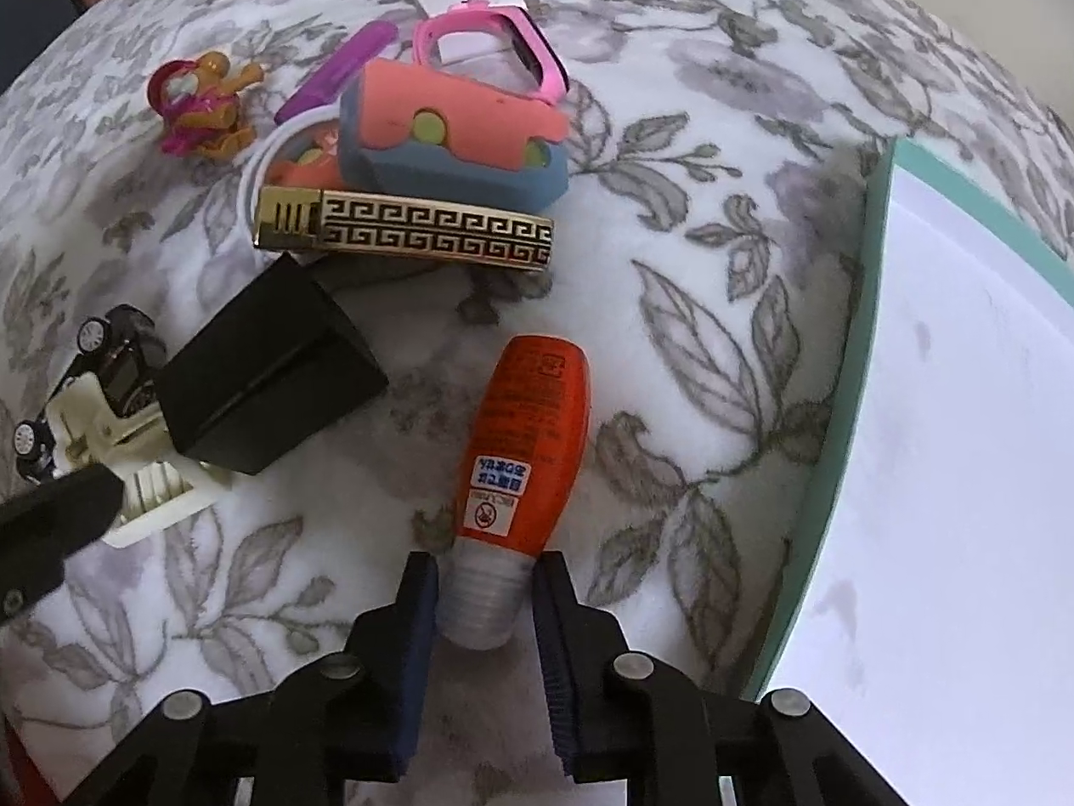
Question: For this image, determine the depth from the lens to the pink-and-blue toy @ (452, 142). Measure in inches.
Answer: Around 5 in.

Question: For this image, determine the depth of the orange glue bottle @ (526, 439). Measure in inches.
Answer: Around 4 in.

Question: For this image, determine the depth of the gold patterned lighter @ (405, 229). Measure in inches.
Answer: Around 5 in.

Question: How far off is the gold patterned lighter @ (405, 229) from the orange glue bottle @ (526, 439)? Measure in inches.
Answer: Around 2 in.

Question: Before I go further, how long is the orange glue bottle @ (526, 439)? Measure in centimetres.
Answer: Around 8 cm.

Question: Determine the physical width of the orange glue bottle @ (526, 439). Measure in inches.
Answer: Around 1 in.

